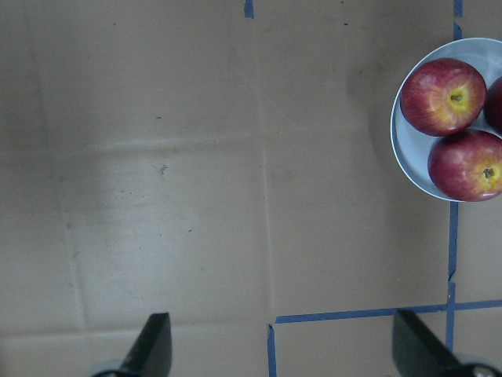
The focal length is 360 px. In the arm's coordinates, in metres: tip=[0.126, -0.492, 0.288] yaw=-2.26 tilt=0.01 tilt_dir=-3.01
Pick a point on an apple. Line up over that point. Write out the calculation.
Apple: at (443, 94)
Where the gripper would land: (261, 210)
Gap right in the picture: about 0.177 m
Gap up in the picture: about 0.124 m
Picture right, in the arm's axes = (cos(yaw), sin(yaw)) = (cos(-2.26), sin(-2.26)) = (-0.636, -0.772)
Picture up, in the arm's axes = (-sin(yaw), cos(yaw)) = (0.772, -0.636)
Move = gap right * picture right + gap up * picture up = 0.177 * (-0.636, -0.772) + 0.124 * (0.772, -0.636) = (-0.017, -0.216) m
Goal = tip + move = (0.126, -0.492) + (-0.017, -0.216) = (0.109, -0.708) m
Length of the move = sqrt((-0.017)^2 + (-0.216)^2) = 0.217 m
Lined up already (within 0.02 m)? 0.217 >= 0.02, so no
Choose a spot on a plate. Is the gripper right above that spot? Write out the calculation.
Plate: at (412, 145)
Where the gripper would land: (261, 210)
Gap right in the picture: about 0.176 m
Gap up in the picture: about 0.075 m
Picture right, in the arm's axes = (cos(yaw), sin(yaw)) = (cos(-2.26), sin(-2.26)) = (-0.636, -0.772)
Picture up, in the arm's axes = (-sin(yaw), cos(yaw)) = (0.772, -0.636)
Move = gap right * picture right + gap up * picture up = 0.176 * (-0.636, -0.772) + 0.075 * (0.772, -0.636) = (-0.054, -0.184) m
Goal = tip + move = (0.126, -0.492) + (-0.054, -0.184) = (0.072, -0.676) m
Length of the move = sqrt((-0.054)^2 + (-0.184)^2) = 0.192 m
Lined up (within 0.02 m)? 0.192 >= 0.02, so no
